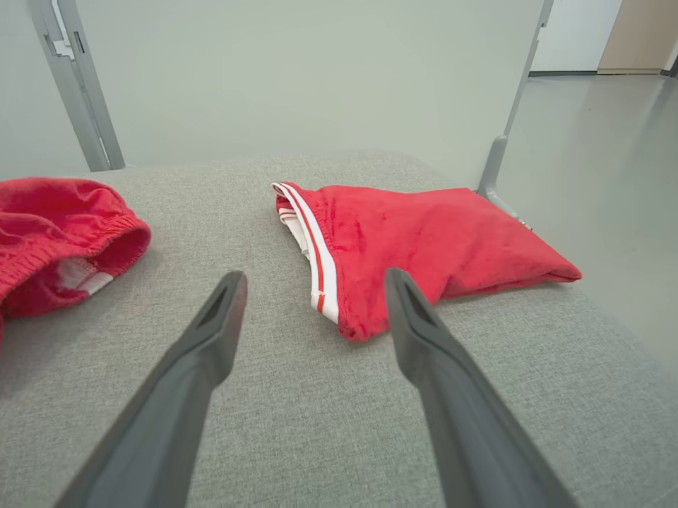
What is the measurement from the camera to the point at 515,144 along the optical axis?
1709 mm

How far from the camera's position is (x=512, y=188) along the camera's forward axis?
1343 mm

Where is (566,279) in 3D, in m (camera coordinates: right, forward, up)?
(0.181, 0.294, -0.021)

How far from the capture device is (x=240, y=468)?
6.59 inches

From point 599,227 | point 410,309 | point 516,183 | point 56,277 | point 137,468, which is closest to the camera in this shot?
point 137,468

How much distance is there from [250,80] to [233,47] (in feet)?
0.22

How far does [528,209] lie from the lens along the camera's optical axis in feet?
3.98

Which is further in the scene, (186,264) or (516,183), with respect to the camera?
(516,183)

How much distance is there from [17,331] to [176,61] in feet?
2.04

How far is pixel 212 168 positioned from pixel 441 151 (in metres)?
0.70

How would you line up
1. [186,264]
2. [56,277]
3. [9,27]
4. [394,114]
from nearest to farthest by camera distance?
[56,277] < [186,264] < [9,27] < [394,114]

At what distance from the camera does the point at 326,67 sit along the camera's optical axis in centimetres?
73.8

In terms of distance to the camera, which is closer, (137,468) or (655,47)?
(137,468)

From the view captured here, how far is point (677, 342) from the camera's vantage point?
0.77 meters

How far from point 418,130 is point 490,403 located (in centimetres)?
91.2

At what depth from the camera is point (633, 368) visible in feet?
0.80

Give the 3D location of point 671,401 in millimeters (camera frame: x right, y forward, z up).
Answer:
(209, 228, -93)

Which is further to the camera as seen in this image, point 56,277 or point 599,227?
point 599,227

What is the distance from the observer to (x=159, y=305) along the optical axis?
23.1cm

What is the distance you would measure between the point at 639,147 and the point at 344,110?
1.72m

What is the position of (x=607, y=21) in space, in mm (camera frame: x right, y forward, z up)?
(2297, 3060, 1996)

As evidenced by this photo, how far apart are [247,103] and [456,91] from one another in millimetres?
506

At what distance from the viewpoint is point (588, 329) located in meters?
0.27
